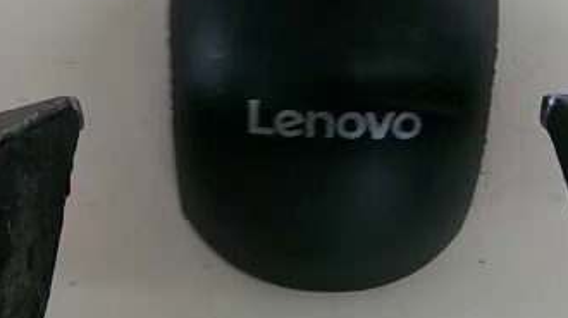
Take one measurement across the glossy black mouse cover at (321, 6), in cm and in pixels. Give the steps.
Real size: about 5.6 cm
Edges: (171, 6), (496, 6)
Size in the image = 496 - 171 = 325 px
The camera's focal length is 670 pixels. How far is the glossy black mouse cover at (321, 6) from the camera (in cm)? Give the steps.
Distance from the camera = focal length * real size / size in the image = 670 * 5.6 / 325 = 11.5 cm
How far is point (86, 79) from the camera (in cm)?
12.6
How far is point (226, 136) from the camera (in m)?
0.107
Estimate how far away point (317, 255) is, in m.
0.110
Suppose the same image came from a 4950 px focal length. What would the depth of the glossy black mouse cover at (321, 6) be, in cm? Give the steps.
Distance from the camera = focal length * real size / size in the image = 4950 * 5.6 / 325 = 85.3 cm
